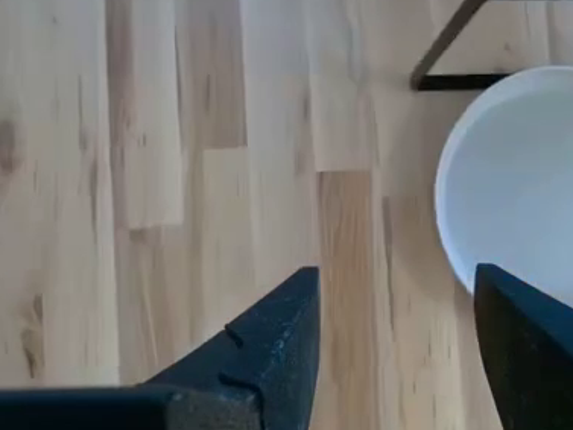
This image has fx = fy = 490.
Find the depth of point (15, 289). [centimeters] 33 centimeters
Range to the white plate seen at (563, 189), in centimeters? 33 centimeters
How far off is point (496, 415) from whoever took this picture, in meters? 0.33 meters
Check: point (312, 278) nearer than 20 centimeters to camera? Yes
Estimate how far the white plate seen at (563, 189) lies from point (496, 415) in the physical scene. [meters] 0.17 meters
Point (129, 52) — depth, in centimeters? 34 centimeters
